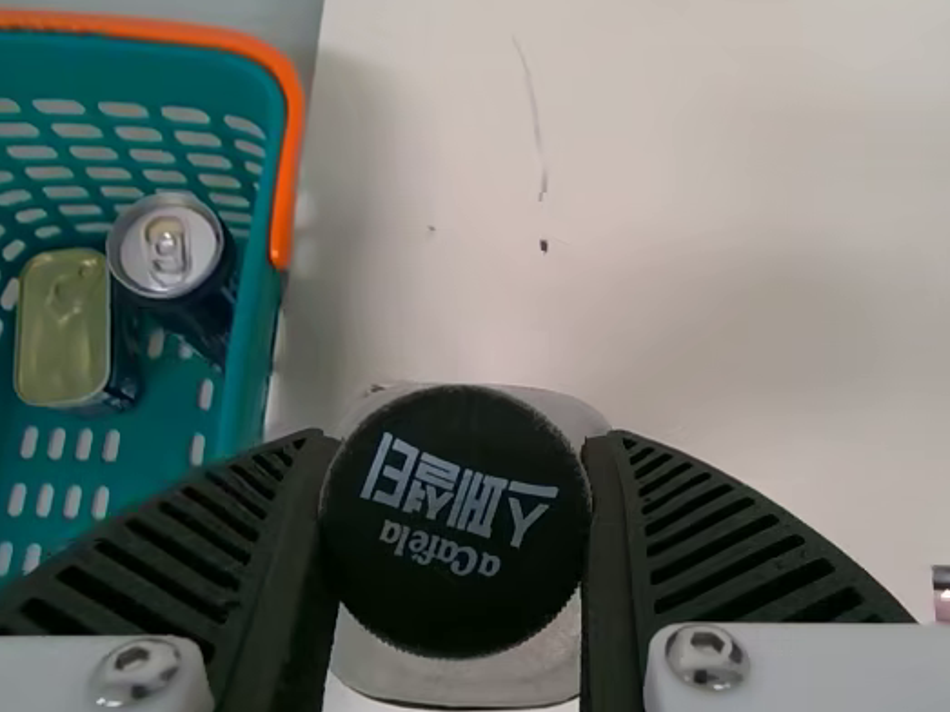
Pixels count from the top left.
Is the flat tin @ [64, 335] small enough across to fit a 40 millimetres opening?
No
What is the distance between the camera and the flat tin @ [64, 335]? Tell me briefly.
The distance between the lens and the flat tin @ [64, 335] is 43.0 centimetres.
